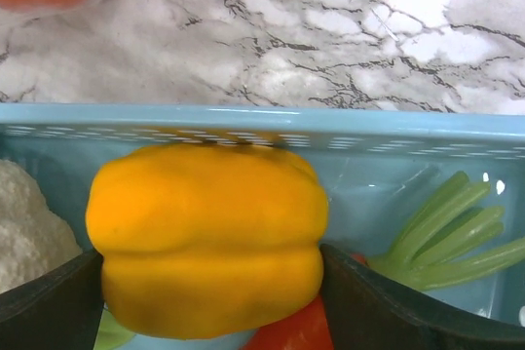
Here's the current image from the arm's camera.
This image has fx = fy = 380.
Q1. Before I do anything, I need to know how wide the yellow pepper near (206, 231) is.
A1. 0.074 meters.

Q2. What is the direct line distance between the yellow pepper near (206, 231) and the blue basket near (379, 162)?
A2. 0.091 meters.

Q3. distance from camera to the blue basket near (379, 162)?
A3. 0.165 meters.

